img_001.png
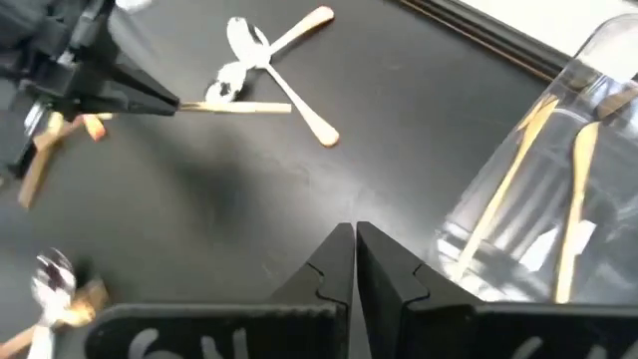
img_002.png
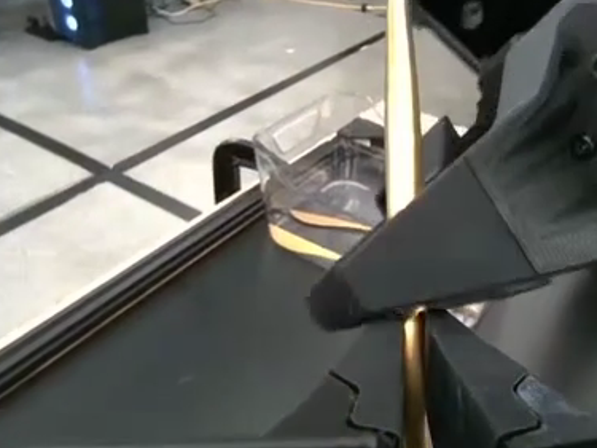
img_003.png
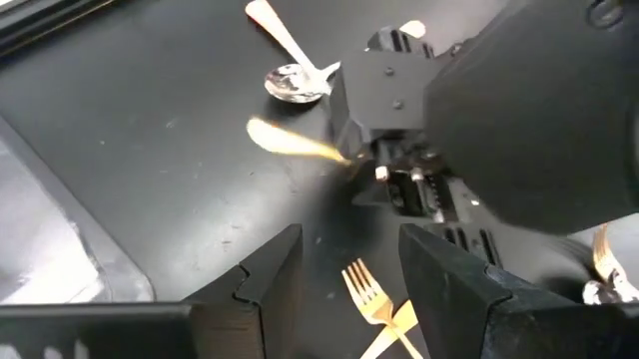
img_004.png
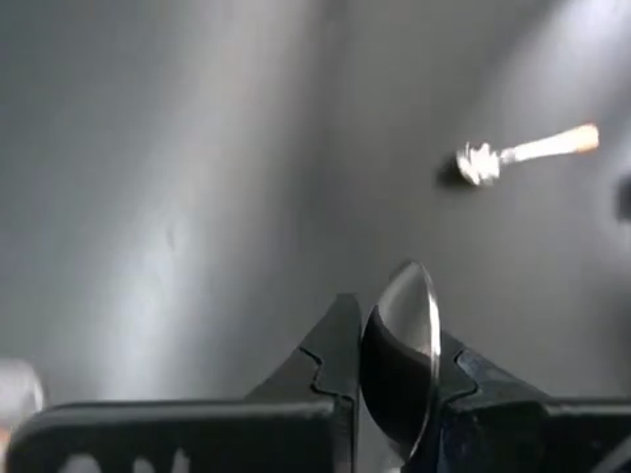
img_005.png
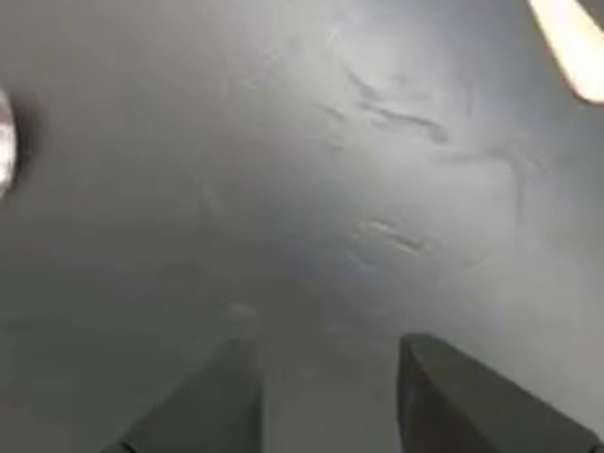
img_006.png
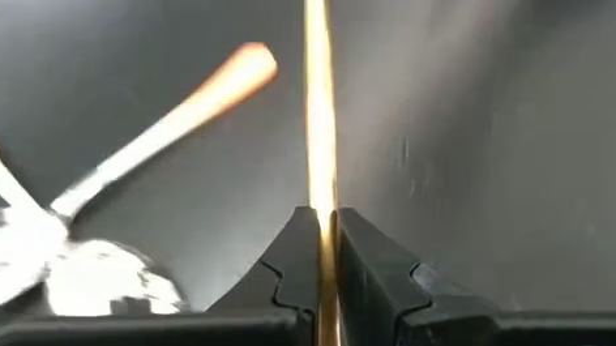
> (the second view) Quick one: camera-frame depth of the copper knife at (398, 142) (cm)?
12.2 cm
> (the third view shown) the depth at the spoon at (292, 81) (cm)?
27.3 cm
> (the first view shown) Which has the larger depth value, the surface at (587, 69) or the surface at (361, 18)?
the surface at (361, 18)
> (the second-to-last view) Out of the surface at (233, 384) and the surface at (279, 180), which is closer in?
the surface at (233, 384)
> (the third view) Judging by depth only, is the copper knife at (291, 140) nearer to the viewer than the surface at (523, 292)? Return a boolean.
false
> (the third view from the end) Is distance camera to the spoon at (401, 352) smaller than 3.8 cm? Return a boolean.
false
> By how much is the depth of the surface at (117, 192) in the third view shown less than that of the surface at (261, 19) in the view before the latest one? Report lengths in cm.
7.9 cm
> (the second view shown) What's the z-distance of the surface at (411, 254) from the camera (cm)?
10.3 cm
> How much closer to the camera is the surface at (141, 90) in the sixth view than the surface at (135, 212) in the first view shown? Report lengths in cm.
12.3 cm
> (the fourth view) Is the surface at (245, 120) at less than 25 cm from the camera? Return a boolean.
false
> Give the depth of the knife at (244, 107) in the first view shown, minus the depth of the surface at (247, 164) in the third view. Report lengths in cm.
11.3 cm
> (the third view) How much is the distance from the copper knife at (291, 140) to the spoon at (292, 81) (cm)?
5.0 cm
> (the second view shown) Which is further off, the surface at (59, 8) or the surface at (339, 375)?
the surface at (59, 8)
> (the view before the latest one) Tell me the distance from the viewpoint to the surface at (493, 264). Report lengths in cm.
32.2 cm
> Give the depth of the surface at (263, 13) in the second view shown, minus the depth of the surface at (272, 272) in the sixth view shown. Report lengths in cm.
381.7 cm
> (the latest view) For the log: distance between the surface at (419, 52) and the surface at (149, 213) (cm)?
17.8 cm
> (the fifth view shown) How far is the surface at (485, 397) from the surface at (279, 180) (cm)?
24.2 cm
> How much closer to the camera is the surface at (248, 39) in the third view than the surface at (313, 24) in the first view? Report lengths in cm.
9.5 cm
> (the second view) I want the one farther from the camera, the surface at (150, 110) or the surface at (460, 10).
the surface at (150, 110)
